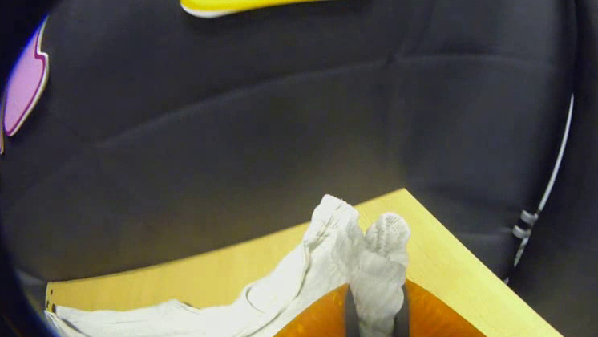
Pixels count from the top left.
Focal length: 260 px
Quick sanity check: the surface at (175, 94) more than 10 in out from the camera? no
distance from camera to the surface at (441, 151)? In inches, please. approximately 12.7 in
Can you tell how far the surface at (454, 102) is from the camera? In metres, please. approximately 0.269 m
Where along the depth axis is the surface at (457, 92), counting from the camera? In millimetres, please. approximately 260 mm
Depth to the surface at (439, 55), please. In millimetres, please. approximately 224 mm
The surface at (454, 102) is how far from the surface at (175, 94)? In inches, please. approximately 12.3 in
